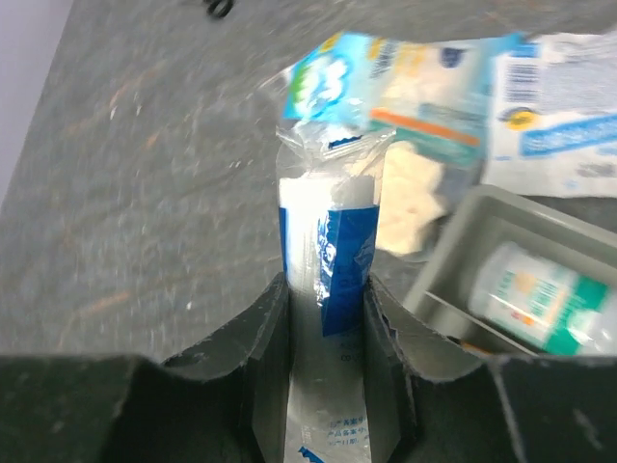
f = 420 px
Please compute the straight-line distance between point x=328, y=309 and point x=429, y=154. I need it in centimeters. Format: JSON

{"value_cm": 19.5}

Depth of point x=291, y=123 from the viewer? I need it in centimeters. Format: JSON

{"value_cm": 36.4}

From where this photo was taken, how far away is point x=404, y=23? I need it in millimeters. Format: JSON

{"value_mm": 340}

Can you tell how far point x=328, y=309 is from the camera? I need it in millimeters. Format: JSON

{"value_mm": 119}

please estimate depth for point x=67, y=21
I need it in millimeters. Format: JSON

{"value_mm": 658}

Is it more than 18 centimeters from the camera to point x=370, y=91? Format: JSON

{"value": true}

